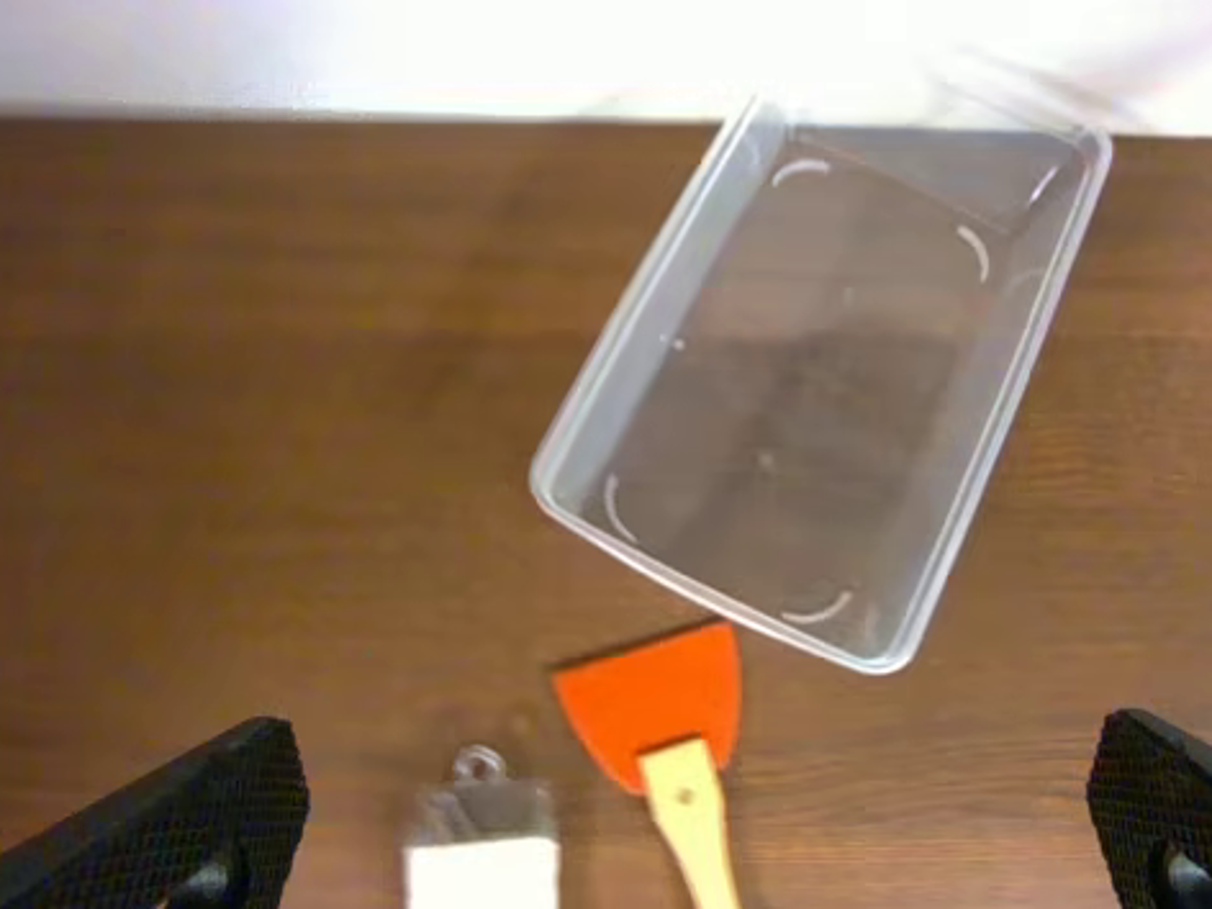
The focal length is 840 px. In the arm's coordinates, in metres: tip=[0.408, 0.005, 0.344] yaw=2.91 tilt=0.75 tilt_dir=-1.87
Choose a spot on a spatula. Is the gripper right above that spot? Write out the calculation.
Spatula: pixel (653, 697)
Where the gripper would land: (658, 726)
Gap right in the picture ≈ -0.003 m
Gap up in the picture ≈ 0.015 m
Picture right, in the arm's axes = (cos(yaw), sin(yaw)) = (cos(2.91), sin(2.91)) = (-0.973, 0.230)
Picture up, in the arm's axes = (-sin(yaw), cos(yaw)) = (-0.230, -0.973)
Move = gap right * picture right + gap up * picture up = -0.003 * (-0.973, 0.230) + 0.015 * (-0.230, -0.973) = (-0.001, -0.015) m
Target = tip + move = (0.408, 0.005) + (-0.001, -0.015) = (0.407, -0.010) m
Length of the move = sqrt((-0.001)^2 + (-0.015)^2) = 0.015 m
Lined up (within 0.02 m)? 0.015 < 0.02, so yes
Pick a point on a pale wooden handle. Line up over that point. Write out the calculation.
Pale wooden handle: pixel (681, 779)
Where the gripper would land: (658, 726)
Gap right in the picture ≈ 0.011 m
Gap up in the picture ≈ -0.026 m
Picture right, in the arm's axes = (cos(yaw), sin(yaw)) = (cos(2.91), sin(2.91)) = (-0.973, 0.230)
Picture up, in the arm's axes = (-sin(yaw), cos(yaw)) = (-0.230, -0.973)
Move = gap right * picture right + gap up * picture up = 0.011 * (-0.973, 0.230) + (-0.026) * (-0.230, -0.973) = (-0.005, 0.028) m
Target = tip + move = (0.408, 0.005) + (-0.005, 0.028) = (0.403, 0.033) m
Length of the move = sqrt((-0.005)^2 + 0.028^2) = 0.028 m
Lined up to begin with (within 0.02 m)? 0.028 >= 0.02, so no
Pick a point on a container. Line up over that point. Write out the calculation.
Container: pixel (766, 458)
Where the gripper would land: (658, 726)
Gap right in the picture ≈ 0.059 m
Gap up in the picture ≈ 0.147 m
Picture right, in the arm's axes = (cos(yaw), sin(yaw)) = (cos(2.91), sin(2.91)) = (-0.973, 0.230)
Picture up, in the arm's axes = (-sin(yaw), cos(yaw)) = (-0.230, -0.973)
Move = gap right * picture right + gap up * picture up = 0.059 * (-0.973, 0.230) + 0.147 * (-0.230, -0.973) = (-0.091, -0.129) m
Target = tip + move = (0.408, 0.005) + (-0.091, -0.129) = (0.317, -0.124) m
Length of the move = sqrt((-0.091)^2 + (-0.129)^2) = 0.158 m
Lined up to begin with (within 0.02 m)? 0.158 >= 0.02, so no
